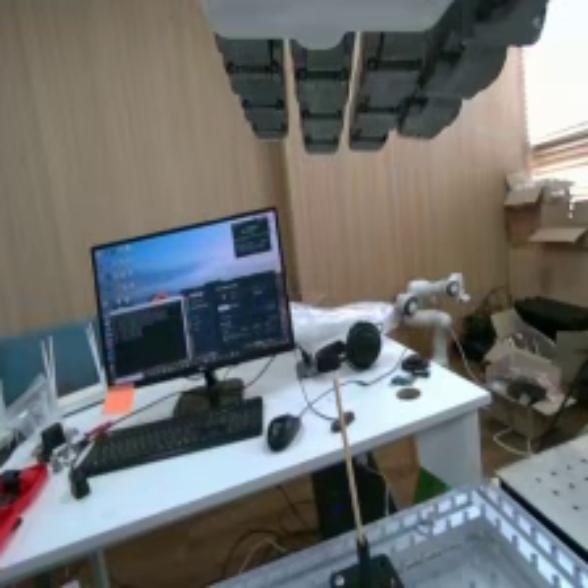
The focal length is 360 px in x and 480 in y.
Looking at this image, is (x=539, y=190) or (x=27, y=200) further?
(x=539, y=190)

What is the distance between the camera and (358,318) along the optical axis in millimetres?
1197

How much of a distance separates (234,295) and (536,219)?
280.0cm

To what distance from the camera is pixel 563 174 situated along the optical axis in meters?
2.877

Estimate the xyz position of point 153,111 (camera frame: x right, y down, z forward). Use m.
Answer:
(-1.039, -0.984, 2.575)

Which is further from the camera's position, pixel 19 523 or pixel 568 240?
pixel 568 240

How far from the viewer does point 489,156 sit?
9.948ft

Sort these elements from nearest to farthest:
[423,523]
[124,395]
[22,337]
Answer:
1. [423,523]
2. [124,395]
3. [22,337]

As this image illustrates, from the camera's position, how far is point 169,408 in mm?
1073

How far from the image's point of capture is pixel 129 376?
1018mm

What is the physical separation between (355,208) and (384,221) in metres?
0.267

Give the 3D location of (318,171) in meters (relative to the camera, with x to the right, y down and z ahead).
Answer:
(0.152, -0.657, 2.596)

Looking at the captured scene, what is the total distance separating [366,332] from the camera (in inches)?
42.40

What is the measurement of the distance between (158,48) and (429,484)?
267.6 cm

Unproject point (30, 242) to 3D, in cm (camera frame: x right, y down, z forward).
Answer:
(-185.6, -26.1, 247.2)

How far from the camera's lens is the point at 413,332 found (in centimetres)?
297.2

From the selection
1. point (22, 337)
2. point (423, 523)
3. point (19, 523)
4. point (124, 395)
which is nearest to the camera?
point (423, 523)

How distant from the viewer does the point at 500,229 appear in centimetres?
311.9

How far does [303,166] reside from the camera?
2.563 meters

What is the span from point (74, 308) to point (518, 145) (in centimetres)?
369.1

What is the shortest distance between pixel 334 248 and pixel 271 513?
4.759ft

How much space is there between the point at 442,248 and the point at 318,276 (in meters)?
1.136

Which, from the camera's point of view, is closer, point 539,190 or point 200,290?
point 200,290
